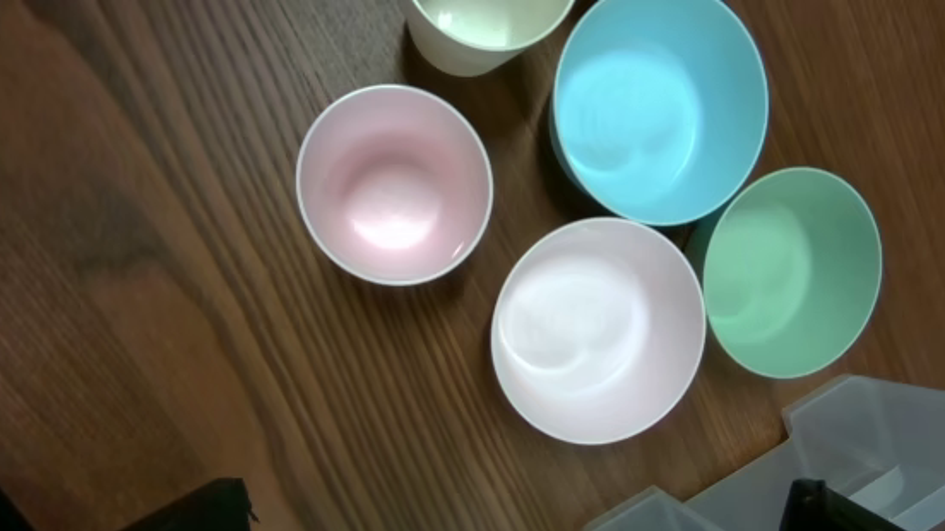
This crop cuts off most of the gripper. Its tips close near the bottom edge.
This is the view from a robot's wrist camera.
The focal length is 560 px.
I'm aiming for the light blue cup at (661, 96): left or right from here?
right

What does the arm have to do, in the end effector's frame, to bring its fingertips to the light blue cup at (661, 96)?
83 millimeters to the right / 41 millimeters up / 275 millimeters forward

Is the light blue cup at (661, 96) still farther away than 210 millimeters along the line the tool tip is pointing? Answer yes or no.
yes

